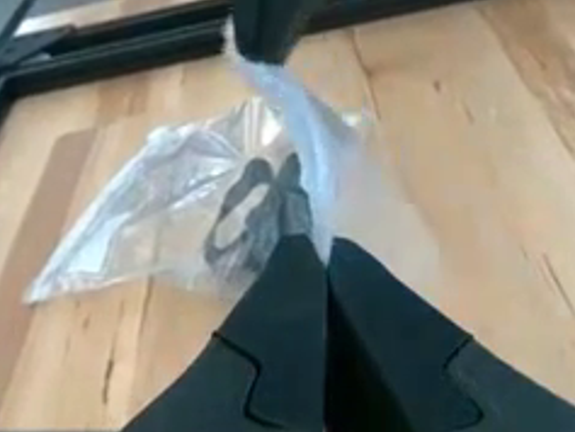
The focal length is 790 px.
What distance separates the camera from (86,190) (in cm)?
47.9

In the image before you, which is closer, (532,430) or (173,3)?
(532,430)

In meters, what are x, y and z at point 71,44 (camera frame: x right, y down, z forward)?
(-0.181, -0.143, 0.638)

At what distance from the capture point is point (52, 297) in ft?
1.317

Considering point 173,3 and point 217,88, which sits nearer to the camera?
point 217,88

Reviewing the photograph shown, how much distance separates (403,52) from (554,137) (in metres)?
0.148

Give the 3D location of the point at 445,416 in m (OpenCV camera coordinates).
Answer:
(0.012, 0.015, 0.063)

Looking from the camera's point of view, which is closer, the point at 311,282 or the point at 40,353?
the point at 311,282

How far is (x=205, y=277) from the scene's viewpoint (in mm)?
380

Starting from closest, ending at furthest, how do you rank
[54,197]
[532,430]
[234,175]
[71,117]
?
[532,430] → [234,175] → [54,197] → [71,117]

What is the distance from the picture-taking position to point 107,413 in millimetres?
332

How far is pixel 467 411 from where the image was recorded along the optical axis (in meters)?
0.064

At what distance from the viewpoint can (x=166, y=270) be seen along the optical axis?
398mm

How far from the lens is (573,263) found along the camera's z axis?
13.59 inches

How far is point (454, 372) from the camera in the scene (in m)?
0.070

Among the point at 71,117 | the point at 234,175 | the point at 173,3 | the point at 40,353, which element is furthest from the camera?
the point at 173,3

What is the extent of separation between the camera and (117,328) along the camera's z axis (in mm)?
372

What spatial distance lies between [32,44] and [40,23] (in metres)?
0.102

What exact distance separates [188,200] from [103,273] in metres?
0.058

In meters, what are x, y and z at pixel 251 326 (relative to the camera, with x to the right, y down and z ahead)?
(-0.004, 0.011, 0.078)

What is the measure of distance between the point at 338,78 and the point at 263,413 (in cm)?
47.4

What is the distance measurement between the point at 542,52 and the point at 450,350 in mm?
460
